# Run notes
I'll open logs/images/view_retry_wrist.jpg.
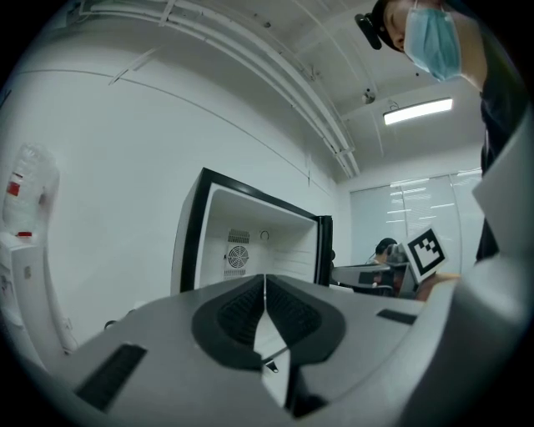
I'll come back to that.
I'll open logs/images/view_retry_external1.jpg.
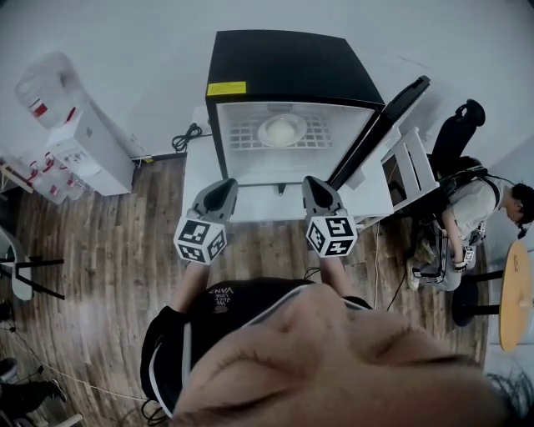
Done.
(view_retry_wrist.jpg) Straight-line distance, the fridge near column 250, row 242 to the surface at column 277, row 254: 131 mm.
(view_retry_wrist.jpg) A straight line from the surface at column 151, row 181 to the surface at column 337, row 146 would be 2441 mm long.
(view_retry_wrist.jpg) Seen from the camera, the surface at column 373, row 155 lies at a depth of 2168 mm.
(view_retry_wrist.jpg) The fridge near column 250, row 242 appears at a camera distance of 488 mm.
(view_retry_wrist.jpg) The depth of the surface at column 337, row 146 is 1821 mm.
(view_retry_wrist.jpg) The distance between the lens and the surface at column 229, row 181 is 230 mm.
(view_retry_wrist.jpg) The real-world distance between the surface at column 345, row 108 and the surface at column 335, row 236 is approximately 2462 mm.
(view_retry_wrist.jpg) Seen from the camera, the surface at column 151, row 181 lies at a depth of 601 mm.
